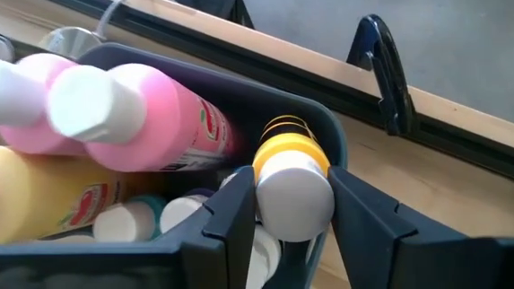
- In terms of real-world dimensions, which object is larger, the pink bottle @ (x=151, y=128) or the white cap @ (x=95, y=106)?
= pink bottle
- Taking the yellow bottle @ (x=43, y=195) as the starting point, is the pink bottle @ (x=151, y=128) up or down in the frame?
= up
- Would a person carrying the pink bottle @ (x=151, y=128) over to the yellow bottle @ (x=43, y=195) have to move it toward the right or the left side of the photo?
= left
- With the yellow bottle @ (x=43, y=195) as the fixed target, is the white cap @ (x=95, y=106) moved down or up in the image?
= down
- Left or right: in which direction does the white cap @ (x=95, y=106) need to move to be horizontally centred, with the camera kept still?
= right
